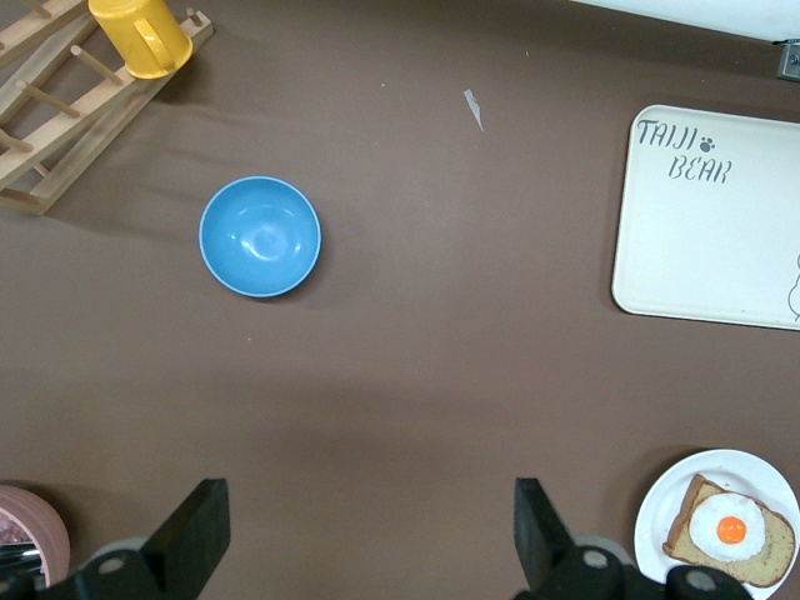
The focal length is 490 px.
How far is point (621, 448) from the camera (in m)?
0.631
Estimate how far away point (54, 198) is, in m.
0.562
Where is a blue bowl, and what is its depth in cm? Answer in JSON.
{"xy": [259, 224], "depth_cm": 57.2}
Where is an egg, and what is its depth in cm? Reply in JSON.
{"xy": [726, 525], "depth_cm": 60.5}
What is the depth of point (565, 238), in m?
0.611
